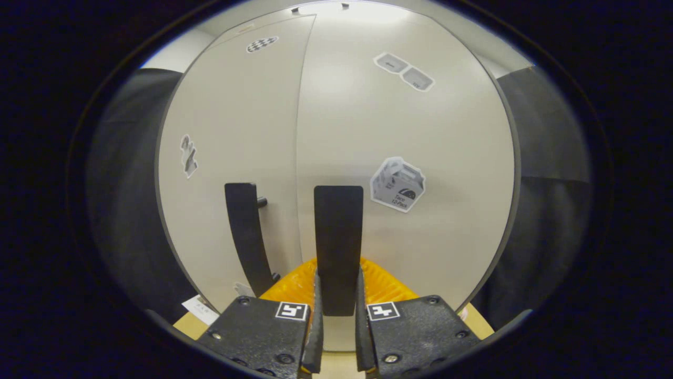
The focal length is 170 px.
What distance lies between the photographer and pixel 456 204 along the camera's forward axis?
13.3 cm

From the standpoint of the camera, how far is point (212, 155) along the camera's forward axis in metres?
0.14

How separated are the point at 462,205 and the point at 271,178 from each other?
186 millimetres

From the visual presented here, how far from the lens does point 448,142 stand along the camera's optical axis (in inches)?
4.87

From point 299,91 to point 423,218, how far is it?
17.7cm

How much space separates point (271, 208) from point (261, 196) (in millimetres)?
16

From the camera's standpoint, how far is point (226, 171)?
0.14 m

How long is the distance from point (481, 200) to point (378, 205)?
0.12 m

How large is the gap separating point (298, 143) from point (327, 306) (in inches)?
6.50

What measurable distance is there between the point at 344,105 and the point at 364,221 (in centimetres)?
11.6

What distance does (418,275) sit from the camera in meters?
0.15

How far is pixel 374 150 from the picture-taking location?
0.13 meters

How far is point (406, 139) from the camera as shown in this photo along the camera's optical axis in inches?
5.03

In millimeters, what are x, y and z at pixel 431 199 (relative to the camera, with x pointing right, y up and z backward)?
(85, -6, -135)

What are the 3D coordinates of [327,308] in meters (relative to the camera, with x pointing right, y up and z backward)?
(-0.009, -0.117, -0.118)

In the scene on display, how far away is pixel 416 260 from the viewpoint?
0.15 m

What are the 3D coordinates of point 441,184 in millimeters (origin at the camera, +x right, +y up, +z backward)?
(94, 9, -132)

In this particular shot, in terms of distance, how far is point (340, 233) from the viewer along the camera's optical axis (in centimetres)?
11.0
